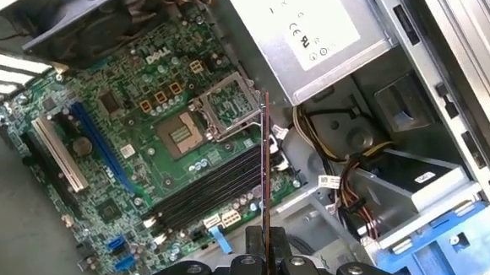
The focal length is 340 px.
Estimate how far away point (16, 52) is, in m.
0.28
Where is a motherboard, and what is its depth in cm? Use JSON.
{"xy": [138, 142], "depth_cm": 35.7}
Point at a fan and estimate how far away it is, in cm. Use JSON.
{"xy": [90, 12], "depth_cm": 20.9}
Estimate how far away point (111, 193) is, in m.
0.36
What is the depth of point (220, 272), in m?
0.12
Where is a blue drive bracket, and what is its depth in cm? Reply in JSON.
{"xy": [454, 249], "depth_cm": 21.8}
